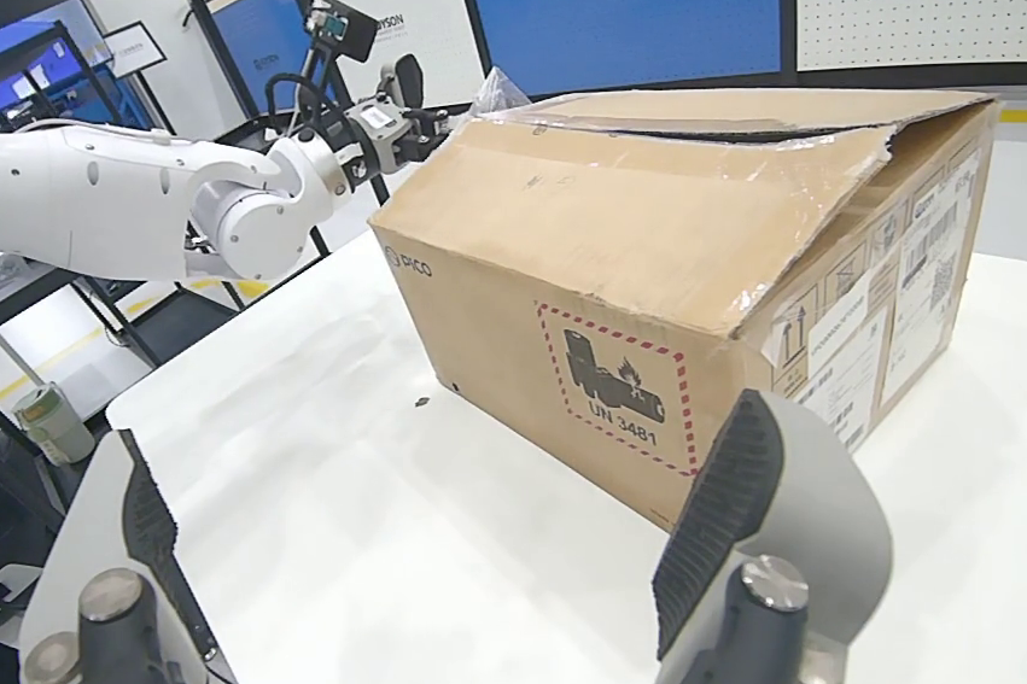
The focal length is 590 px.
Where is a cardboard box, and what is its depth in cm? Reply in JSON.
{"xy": [601, 266], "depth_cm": 27.4}
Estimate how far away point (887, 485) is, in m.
0.317
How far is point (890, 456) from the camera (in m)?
0.328
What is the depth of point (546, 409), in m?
0.385
